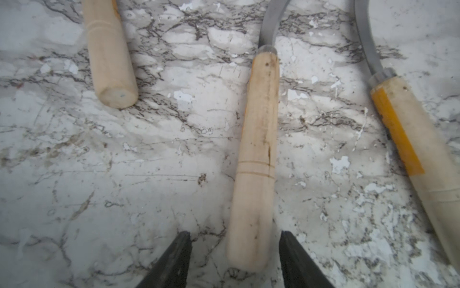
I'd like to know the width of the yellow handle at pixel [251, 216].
22 millimeters
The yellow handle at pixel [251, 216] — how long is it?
128 millimeters
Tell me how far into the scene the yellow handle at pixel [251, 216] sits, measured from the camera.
89 millimeters
